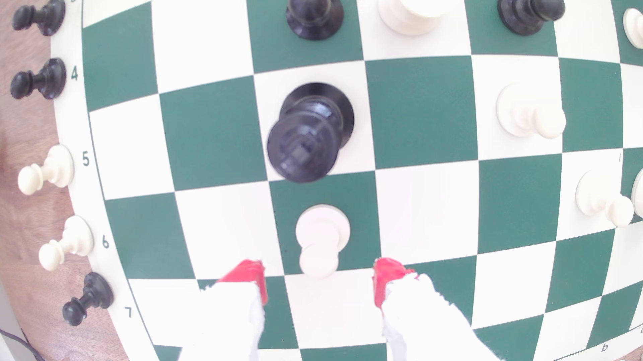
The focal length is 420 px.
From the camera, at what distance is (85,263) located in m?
0.158

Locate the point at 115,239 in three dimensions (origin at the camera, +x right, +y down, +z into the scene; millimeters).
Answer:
(-96, 22, 153)

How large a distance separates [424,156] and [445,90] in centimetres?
2.5

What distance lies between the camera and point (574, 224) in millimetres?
146

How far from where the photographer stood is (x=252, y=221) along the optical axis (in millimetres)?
148

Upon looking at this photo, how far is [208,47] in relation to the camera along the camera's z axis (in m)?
0.131

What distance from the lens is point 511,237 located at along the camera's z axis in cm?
14.8

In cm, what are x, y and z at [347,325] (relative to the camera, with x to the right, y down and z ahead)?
(0.4, 5.5, 16.0)

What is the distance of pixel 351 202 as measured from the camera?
14.6 centimetres

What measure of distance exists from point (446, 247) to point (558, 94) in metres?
0.074

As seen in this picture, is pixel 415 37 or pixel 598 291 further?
pixel 598 291

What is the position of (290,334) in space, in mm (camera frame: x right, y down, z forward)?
(-20, 61, 162)

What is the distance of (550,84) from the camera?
131 millimetres

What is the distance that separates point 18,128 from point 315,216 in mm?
157

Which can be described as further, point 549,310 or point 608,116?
point 549,310

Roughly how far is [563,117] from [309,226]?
9.2 centimetres

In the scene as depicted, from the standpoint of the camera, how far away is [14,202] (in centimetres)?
15.2

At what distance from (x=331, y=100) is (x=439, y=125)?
3.8 centimetres

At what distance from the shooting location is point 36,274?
164mm

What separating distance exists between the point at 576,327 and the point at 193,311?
18.2 cm
